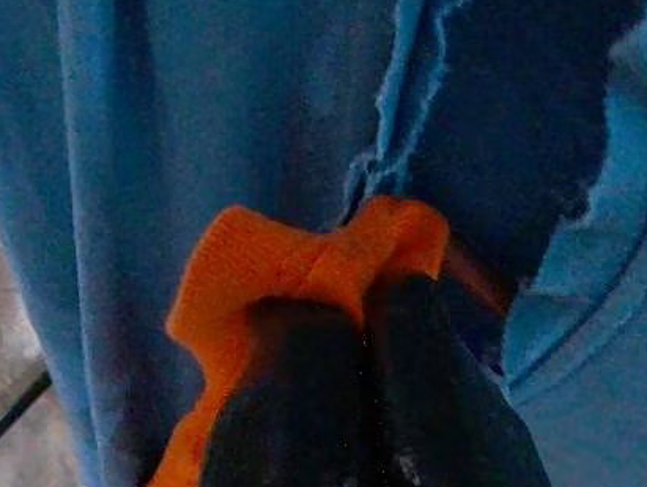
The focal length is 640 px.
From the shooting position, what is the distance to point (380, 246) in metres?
0.09

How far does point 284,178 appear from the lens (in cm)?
11.9

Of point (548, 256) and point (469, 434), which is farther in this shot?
point (548, 256)

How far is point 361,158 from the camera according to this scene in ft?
0.34

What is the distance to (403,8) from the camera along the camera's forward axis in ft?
0.26

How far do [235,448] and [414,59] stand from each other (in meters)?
0.05

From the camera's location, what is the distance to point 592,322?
94 millimetres

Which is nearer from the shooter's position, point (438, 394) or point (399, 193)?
point (438, 394)

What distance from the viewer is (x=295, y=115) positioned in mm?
110

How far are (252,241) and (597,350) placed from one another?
0.06 meters

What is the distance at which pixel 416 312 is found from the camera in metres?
0.07

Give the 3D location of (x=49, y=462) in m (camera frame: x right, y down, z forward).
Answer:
(-0.282, 0.226, 0.641)

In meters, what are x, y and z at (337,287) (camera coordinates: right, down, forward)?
(0.002, 0.006, 0.081)

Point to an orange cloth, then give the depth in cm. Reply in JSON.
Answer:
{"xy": [266, 259], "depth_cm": 8.1}

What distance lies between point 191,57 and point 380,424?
7.5cm

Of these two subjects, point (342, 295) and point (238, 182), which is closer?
point (342, 295)

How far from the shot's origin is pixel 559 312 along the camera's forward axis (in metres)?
0.10

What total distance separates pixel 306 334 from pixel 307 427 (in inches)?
0.56
